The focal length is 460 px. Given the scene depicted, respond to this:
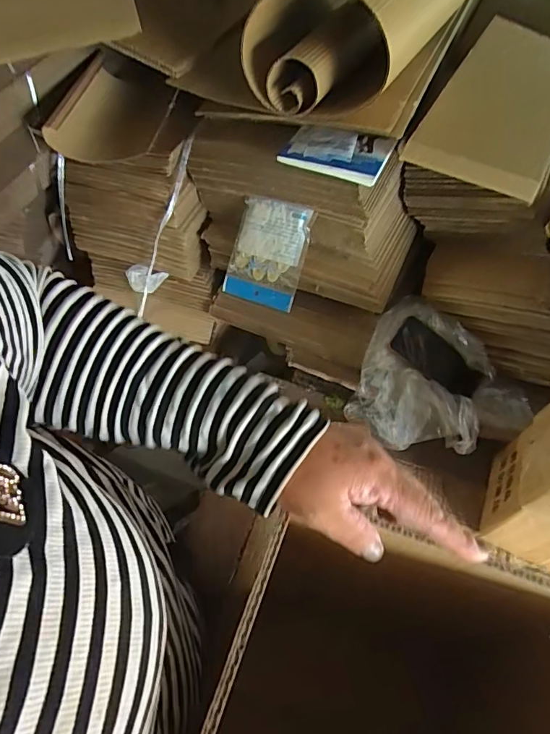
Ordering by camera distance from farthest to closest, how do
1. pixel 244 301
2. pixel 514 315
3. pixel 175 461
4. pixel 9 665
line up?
pixel 175 461 → pixel 244 301 → pixel 514 315 → pixel 9 665

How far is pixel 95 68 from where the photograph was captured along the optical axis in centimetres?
87.5

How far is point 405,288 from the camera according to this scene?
2.766 ft

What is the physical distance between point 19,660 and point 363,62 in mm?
865

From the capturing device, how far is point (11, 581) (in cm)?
16.1

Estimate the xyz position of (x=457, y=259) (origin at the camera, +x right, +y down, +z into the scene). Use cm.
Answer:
(32.4, -19.1, 83.9)

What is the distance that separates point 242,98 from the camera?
737 mm

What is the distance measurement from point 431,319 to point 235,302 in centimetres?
35.4

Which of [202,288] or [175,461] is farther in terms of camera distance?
[175,461]

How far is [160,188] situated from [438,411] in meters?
0.623

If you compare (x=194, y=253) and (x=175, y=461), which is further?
(x=175, y=461)

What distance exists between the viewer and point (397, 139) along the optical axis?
2.495 ft

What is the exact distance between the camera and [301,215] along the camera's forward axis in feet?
2.597

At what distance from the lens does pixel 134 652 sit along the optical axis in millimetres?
189

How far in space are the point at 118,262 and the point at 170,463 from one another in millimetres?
602

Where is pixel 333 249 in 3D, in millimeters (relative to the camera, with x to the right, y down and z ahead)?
(104, -211, 830)

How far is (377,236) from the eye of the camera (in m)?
0.792

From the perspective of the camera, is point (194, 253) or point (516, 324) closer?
point (516, 324)

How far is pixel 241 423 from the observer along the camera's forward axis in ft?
0.961

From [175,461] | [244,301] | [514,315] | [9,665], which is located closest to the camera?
[9,665]

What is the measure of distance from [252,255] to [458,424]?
0.451 metres

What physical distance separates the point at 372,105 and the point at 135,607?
0.718 m

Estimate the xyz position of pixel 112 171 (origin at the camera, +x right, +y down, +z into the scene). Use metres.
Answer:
(-0.305, -0.365, 0.848)
